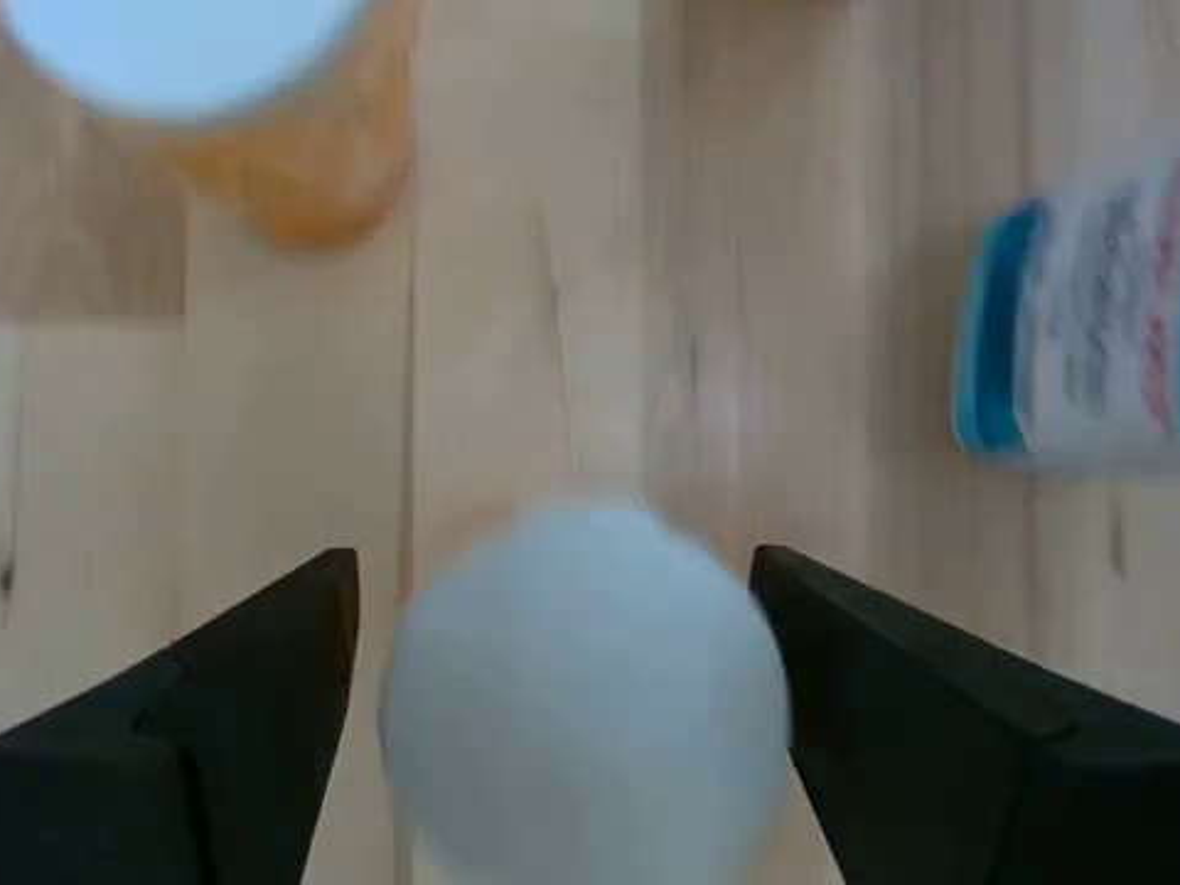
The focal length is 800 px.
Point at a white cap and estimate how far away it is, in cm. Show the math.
Pixel: (163, 60)
Edge pixels: (33, 61), (330, 61)
Apparent span = 330 - 33 = 297 px
Physical span ≈ 3.3 cm
Distance from the camera = focal length * physical span / apparent span = 800 * 3.3 / 297 = 8.9 cm
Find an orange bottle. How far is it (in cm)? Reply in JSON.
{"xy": [261, 84], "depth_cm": 8.4}
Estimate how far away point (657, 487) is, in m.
0.155
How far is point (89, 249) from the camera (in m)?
0.152
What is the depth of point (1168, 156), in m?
0.113
